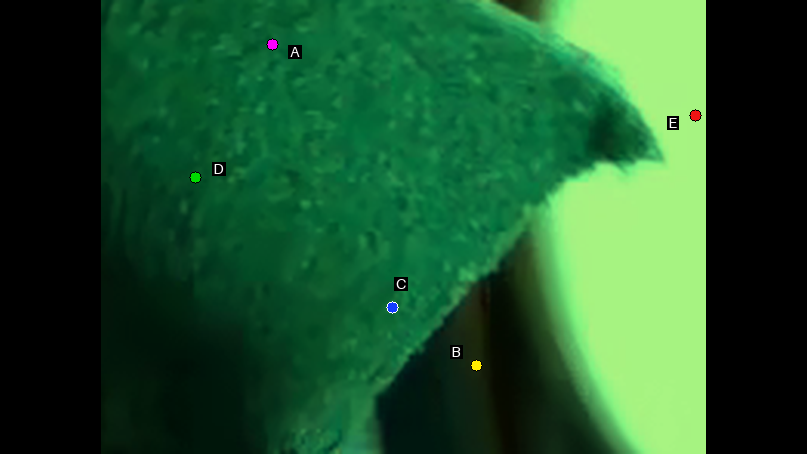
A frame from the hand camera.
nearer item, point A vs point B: point A
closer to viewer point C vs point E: point C
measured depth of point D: 0.09 metres
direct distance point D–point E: 0.25 metres
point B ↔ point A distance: 0.18 metres
